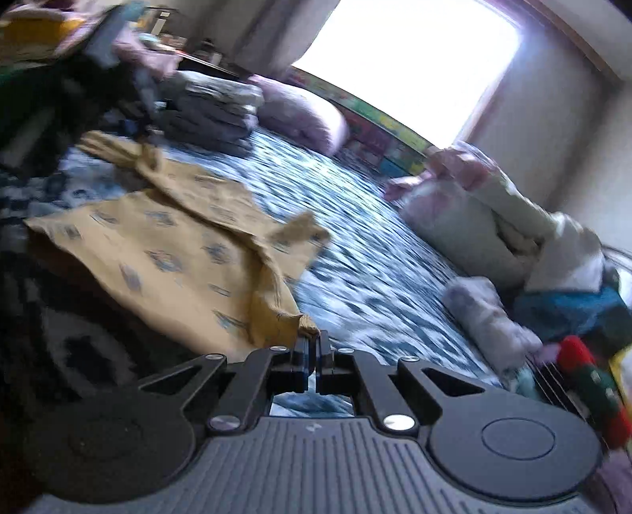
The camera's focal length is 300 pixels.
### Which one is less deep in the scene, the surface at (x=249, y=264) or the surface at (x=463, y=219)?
the surface at (x=249, y=264)

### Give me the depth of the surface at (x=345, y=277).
approx. 412 mm

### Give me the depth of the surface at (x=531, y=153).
approx. 1514 mm

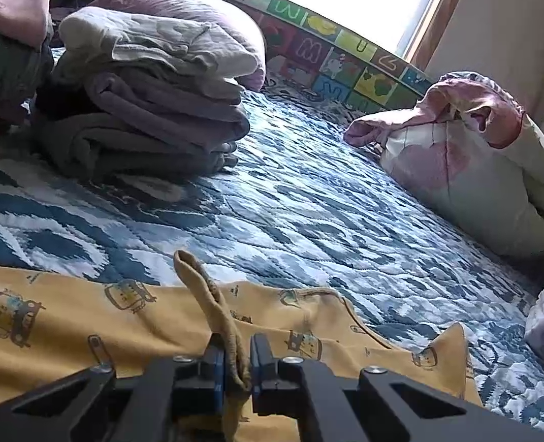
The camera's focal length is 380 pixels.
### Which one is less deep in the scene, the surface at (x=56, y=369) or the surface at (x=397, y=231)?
the surface at (x=56, y=369)

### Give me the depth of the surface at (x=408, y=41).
approx. 1662 mm

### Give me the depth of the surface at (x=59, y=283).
approx. 189 mm

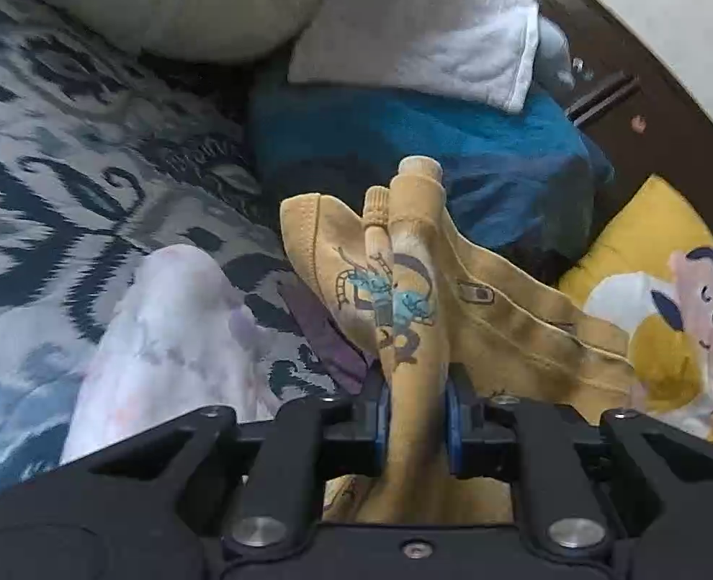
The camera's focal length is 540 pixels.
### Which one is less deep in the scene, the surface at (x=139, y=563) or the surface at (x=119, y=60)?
the surface at (x=139, y=563)

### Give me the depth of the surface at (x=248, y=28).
approx. 503 mm

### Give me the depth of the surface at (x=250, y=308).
approx. 426 mm

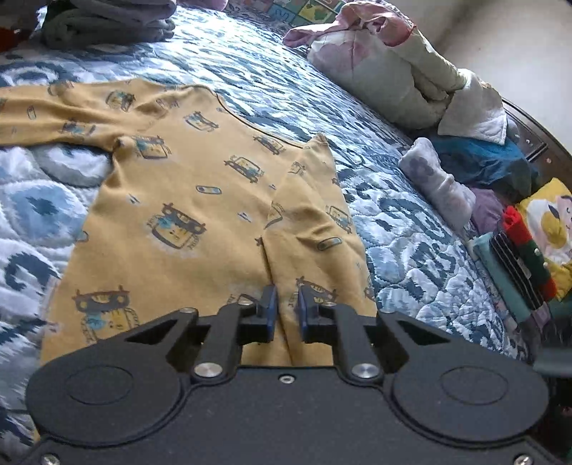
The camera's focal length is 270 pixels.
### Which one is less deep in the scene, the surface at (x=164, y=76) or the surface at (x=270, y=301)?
the surface at (x=270, y=301)

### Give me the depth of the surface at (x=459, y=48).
approx. 1256 mm

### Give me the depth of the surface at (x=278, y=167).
approx. 253 mm

